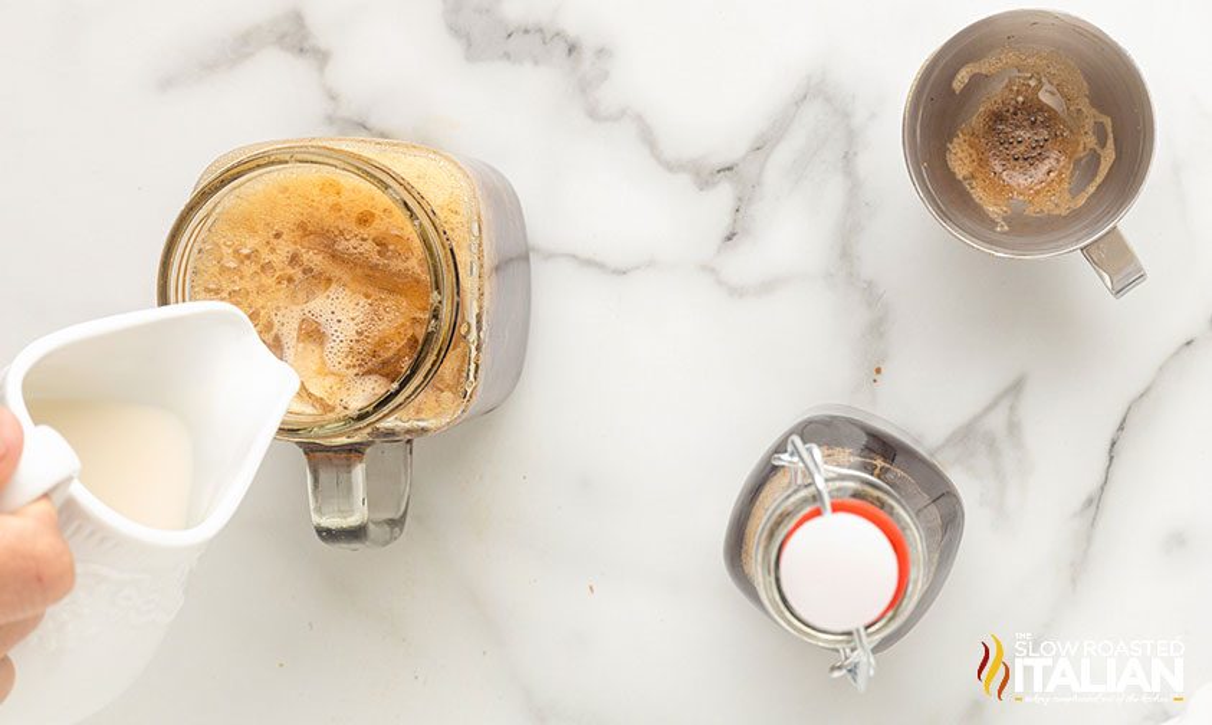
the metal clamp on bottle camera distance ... 455 mm
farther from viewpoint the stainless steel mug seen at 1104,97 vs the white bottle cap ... The stainless steel mug
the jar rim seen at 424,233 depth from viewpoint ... 480 mm
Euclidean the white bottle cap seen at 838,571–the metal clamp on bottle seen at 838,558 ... 3 mm
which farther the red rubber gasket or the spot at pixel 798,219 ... The spot at pixel 798,219
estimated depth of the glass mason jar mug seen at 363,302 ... 502 mm
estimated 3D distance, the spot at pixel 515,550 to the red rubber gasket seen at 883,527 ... 152 mm
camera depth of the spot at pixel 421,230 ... 480 mm
